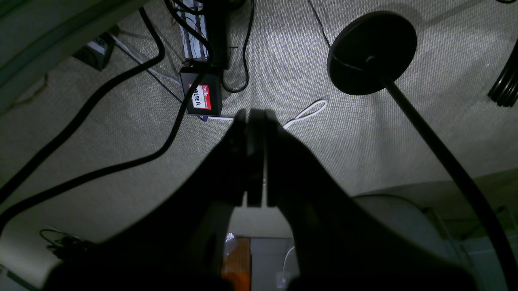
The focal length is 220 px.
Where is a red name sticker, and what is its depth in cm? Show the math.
Location: (200, 97)
Edge pixels: (199, 85), (202, 108)
Size in pixels = √((202 - 199)² + (108 - 85)²) = 23 px
Physical size ≈ 6.4 cm
Depth = focal length × physical size / size in pixels = 220 × 6.4 / 23 = 61.2 cm
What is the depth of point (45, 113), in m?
0.740
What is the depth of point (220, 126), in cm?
79.0
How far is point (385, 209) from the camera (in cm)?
102.5
